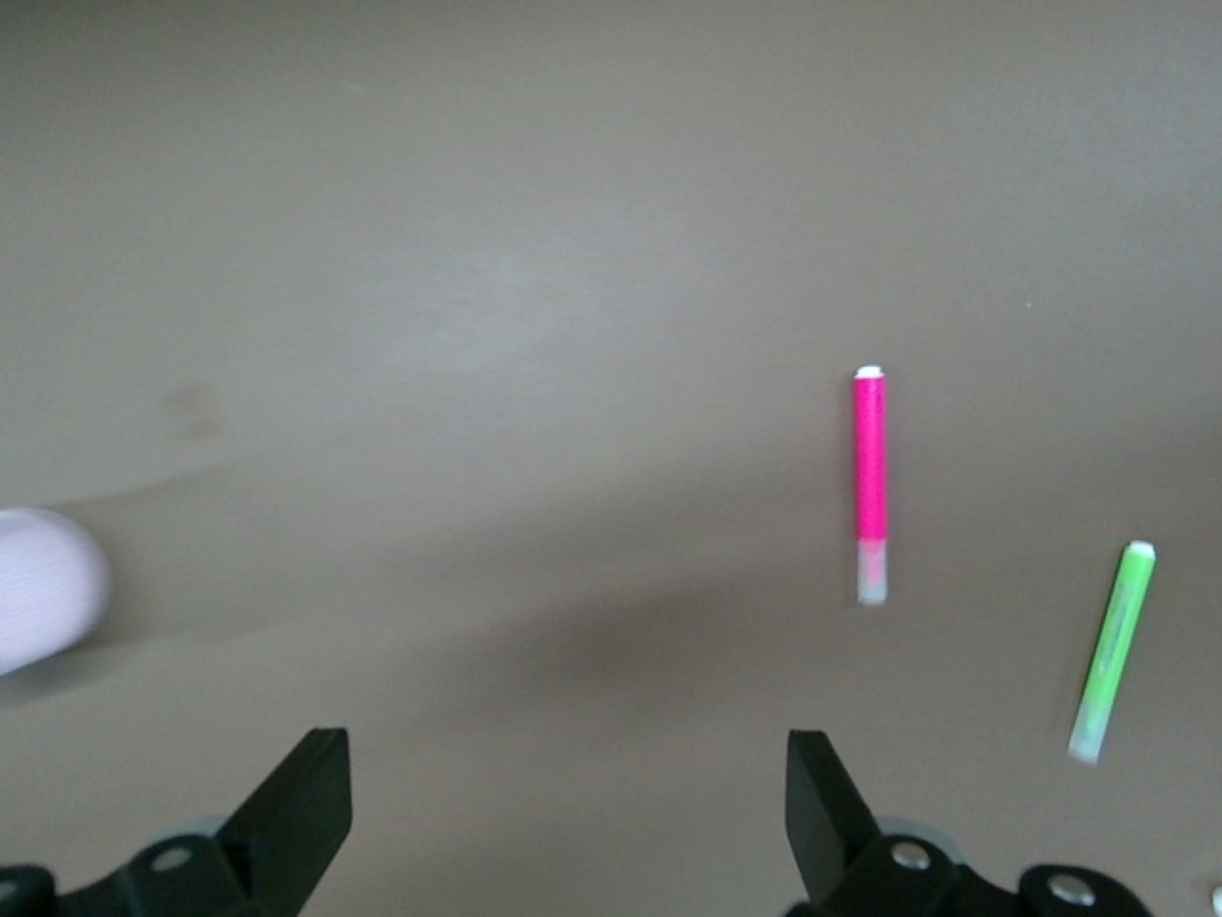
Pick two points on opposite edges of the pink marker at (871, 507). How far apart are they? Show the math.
True size: about 13.5 cm
Endpoints: (869, 367), (873, 604)
Size in pixels = sqrt((873 - 869)^2 + (604 - 367)^2) = 237 px
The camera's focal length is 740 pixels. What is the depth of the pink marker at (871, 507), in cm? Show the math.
Depth = focal length * true size / size in pixels = 740 * 13.5 / 237 = 42.2 cm
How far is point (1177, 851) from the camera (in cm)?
45.8
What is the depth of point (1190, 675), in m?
0.447
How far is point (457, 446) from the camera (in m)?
0.398
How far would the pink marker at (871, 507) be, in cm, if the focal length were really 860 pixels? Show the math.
Depth = focal length * true size / size in pixels = 860 * 13.5 / 237 = 49.0 cm
